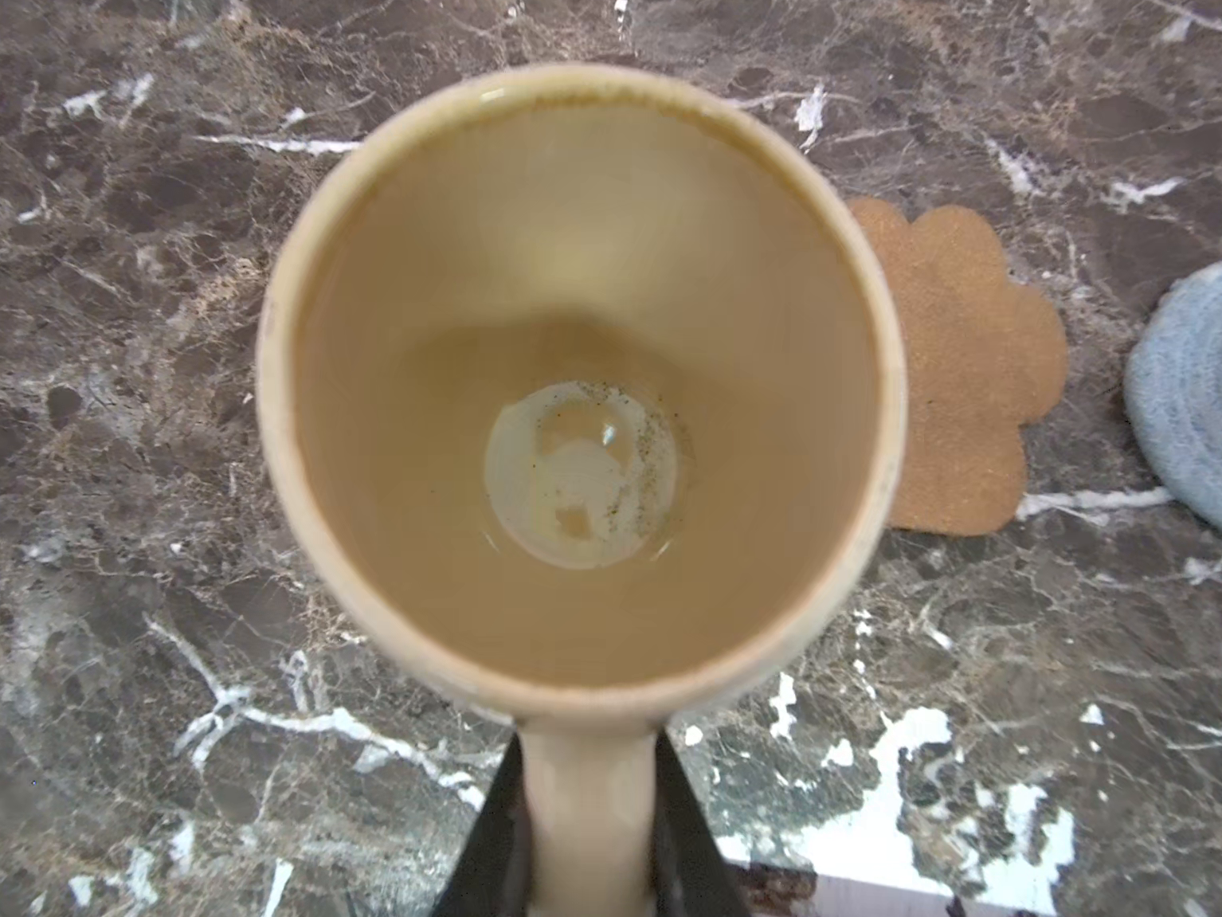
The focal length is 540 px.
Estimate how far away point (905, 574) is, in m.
0.196
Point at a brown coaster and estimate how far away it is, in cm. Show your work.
Pixel: (985, 346)
Opposite edges: (949, 206), (990, 531)
Span in pixels = sqrt((990 - 949)^2 + (531 - 206)^2) = 328 px
True span ≈ 11.8 cm
Distance from the camera = focal length * true span / span in pixels = 540 * 11.8 / 328 = 19.4 cm
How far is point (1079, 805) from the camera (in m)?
0.180
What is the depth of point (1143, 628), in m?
0.188
